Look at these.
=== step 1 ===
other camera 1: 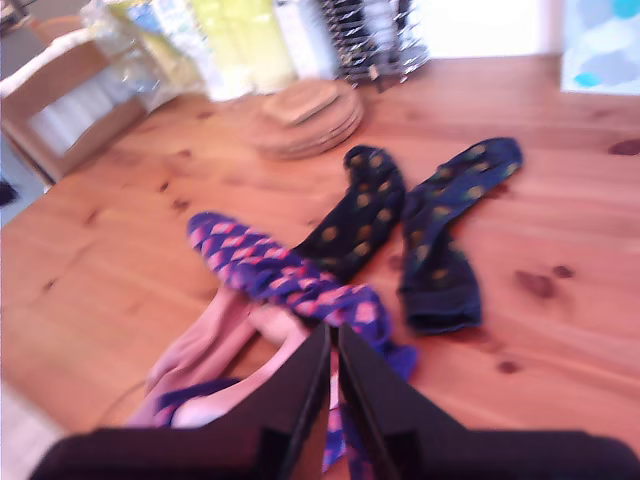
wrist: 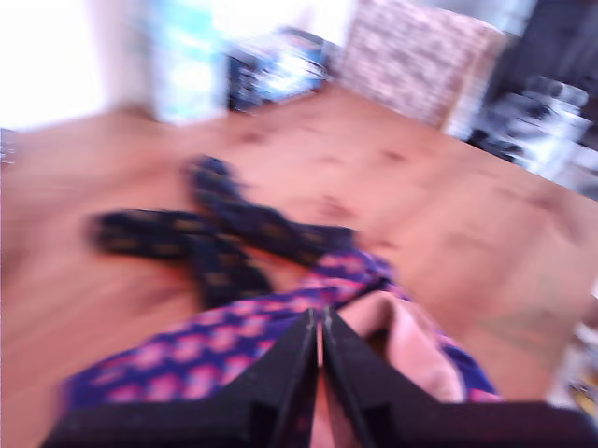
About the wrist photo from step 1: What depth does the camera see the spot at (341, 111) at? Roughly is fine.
Looks like 82 cm.
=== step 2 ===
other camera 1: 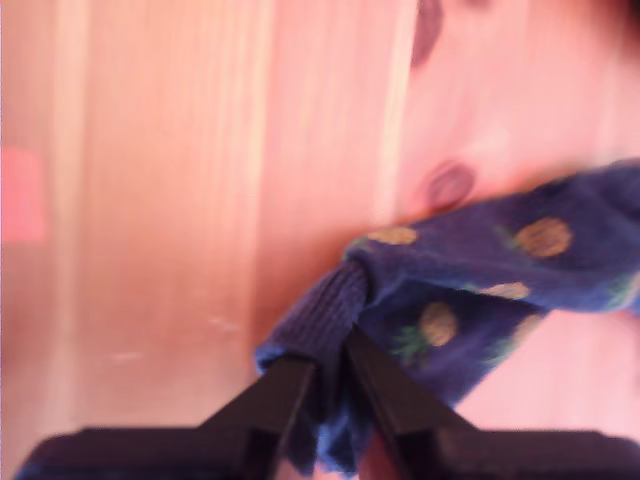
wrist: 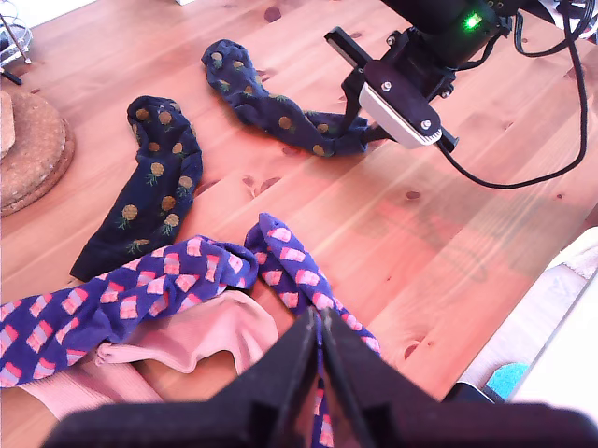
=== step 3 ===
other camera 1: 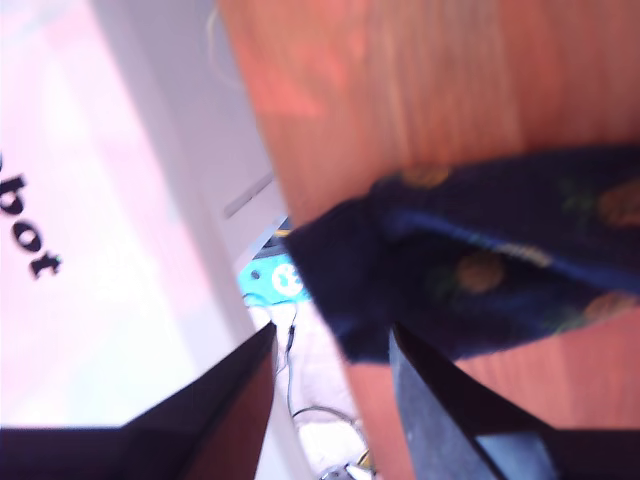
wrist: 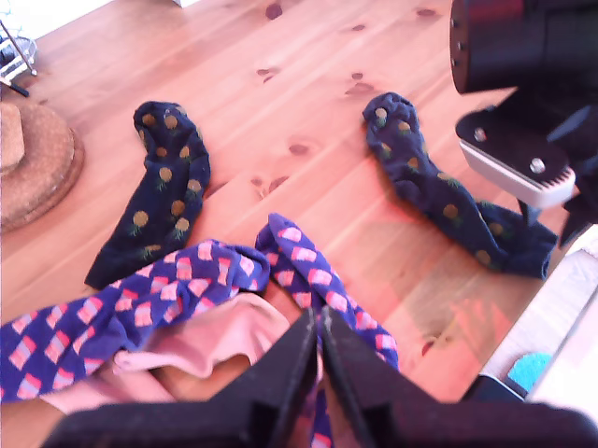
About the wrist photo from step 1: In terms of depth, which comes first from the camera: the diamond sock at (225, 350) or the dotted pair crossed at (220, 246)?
That's the diamond sock.
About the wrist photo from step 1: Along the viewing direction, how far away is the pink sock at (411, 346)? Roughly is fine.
About 32 cm from the camera.
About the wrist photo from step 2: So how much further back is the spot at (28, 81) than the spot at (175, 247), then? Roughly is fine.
My estimate is 17 cm.
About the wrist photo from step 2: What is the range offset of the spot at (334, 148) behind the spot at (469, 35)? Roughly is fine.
16 cm, approximately.
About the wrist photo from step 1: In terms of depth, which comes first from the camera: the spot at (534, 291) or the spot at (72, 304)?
It's the spot at (72, 304).
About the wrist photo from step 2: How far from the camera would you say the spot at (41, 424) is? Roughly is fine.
Around 35 cm.
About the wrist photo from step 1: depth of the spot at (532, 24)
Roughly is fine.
Around 215 cm.
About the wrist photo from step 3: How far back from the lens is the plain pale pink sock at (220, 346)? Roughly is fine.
I'd estimate 36 cm.
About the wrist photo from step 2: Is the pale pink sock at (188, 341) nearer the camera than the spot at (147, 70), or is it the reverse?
The nearer one is the pale pink sock at (188, 341).
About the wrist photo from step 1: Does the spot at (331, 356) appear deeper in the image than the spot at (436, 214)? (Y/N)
N.
